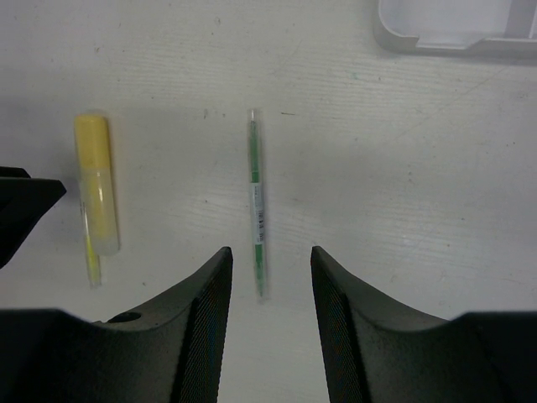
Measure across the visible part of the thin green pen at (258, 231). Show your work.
Actual size ≈ 15.1 cm
Edge pixels: (253, 109), (261, 299)
Size in pixels = √((261 - 253)² + (299 - 109)²) = 190 px
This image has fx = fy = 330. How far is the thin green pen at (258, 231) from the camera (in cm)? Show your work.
Distance = focal length · actual size / size in pixels = 330 · 15.1 / 190 = 26.2 cm
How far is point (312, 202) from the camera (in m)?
0.248
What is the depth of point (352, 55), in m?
0.220
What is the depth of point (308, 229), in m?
0.253
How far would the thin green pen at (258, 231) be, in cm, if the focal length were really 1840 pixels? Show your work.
Distance = focal length · actual size / size in pixels = 1840 · 15.1 / 190 = 146.2 cm
